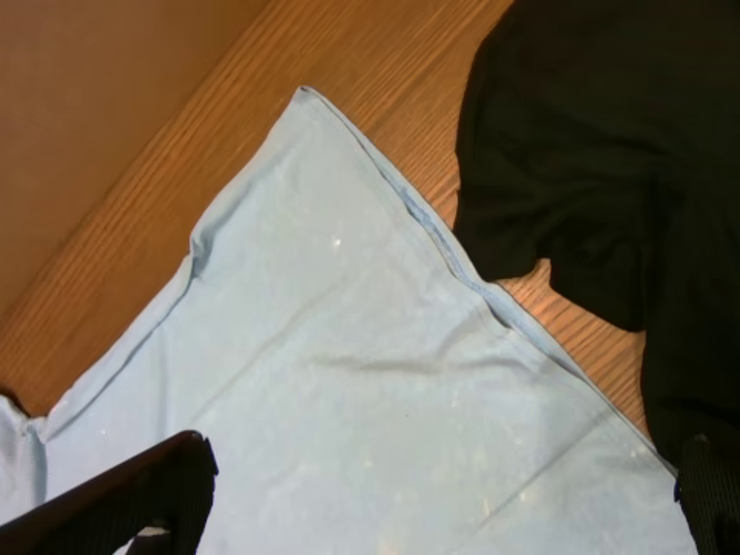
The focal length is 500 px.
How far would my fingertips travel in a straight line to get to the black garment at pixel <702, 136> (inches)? 14
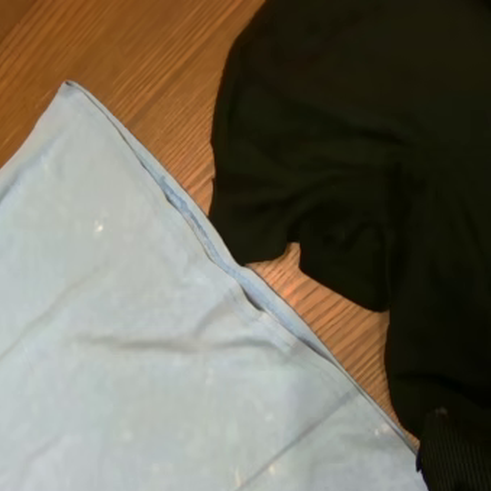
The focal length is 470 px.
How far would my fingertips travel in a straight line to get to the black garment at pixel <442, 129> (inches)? 13
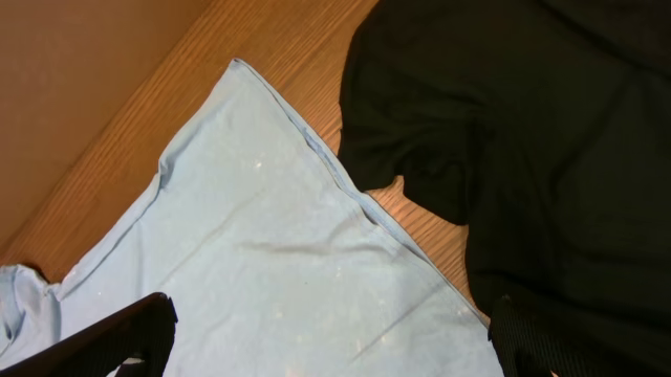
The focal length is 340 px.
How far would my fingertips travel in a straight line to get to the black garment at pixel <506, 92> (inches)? 14
